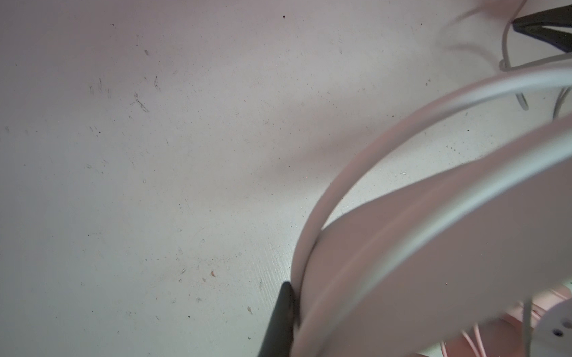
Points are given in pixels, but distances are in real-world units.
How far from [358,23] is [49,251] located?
0.426 meters

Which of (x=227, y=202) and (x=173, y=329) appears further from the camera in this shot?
(x=173, y=329)

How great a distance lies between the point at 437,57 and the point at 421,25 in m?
0.040

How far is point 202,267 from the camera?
0.284 m

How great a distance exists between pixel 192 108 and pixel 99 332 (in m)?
0.274

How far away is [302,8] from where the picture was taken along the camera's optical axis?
0.800ft

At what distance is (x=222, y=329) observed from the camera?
0.297 metres

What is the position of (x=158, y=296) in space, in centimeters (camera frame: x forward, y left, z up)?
(28.8, 15.2, -13.2)

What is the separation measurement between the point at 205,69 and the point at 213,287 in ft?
0.789

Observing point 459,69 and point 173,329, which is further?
point 173,329

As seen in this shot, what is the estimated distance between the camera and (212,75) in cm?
25.2

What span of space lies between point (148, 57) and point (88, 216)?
0.590ft

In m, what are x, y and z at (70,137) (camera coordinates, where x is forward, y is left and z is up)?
(0.258, 0.233, 0.042)

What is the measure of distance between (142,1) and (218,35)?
0.273ft

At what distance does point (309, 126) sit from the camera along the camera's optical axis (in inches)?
10.36

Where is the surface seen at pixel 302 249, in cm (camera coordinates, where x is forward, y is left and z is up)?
(9.2, -0.7, -2.6)

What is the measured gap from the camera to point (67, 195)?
26.6cm

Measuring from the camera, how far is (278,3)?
242 mm

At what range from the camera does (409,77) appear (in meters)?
0.258

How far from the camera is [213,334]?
298mm

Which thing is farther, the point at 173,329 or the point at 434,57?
the point at 173,329
